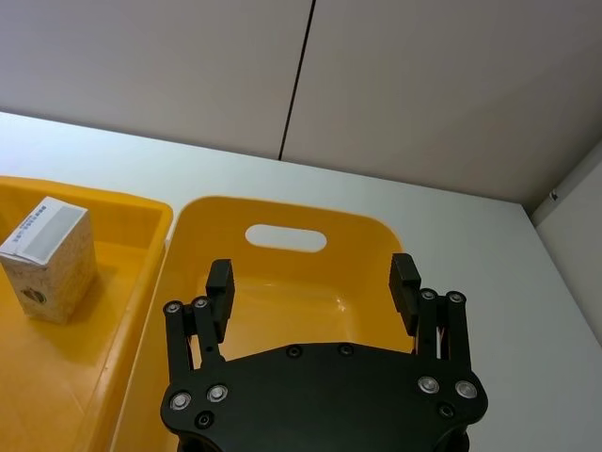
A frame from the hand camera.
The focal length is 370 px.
Pixel <387, 433> is how far from the camera? Somewhere near 9.8 cm.
How much distance separates the camera from pixel <538, 294>? 52.5 cm.
If I drew a straight line from pixel <508, 126> to pixel <538, 294>, how long would it be? Approximately 24.5 cm.
Pixel <508, 126> or pixel <318, 427>: which one is farther away from the camera? Pixel <508, 126> is further.
